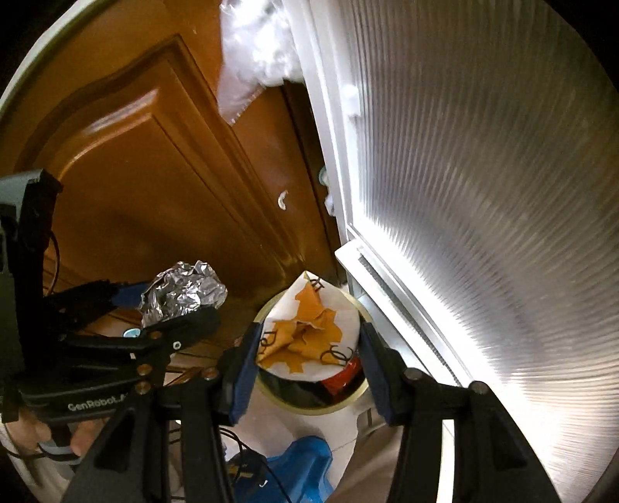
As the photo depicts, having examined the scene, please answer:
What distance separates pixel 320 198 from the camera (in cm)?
30.2

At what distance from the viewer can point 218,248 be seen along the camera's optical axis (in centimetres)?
27.7

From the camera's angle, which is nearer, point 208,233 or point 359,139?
point 359,139

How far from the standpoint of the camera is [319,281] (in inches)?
4.89

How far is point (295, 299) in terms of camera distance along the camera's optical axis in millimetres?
117

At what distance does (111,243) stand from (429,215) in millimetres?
274

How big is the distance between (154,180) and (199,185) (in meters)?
0.046

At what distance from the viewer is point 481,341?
0.146m

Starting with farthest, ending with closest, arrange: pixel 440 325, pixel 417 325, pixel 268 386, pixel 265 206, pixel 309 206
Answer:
pixel 268 386 > pixel 309 206 > pixel 265 206 > pixel 417 325 > pixel 440 325

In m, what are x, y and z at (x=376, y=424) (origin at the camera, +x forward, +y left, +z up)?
(0.367, -0.127, -0.304)

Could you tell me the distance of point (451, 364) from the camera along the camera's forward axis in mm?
190

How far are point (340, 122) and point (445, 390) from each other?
0.510ft

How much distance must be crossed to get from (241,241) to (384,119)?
227mm

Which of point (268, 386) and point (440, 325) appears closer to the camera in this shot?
point (440, 325)

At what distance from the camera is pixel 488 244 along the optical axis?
9.9cm

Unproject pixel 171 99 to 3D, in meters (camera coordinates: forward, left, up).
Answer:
(0.118, 0.100, 0.120)

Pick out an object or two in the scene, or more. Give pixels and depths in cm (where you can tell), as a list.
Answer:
- round cream-rimmed trash bin [350, 401]: 34.1 cm
- white-framed ribbed glass panel [484, 194]
- white plastic bag [255, 54]
- brown wooden panelled door [163, 166]: 15.8 cm

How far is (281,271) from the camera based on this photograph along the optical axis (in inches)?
15.63
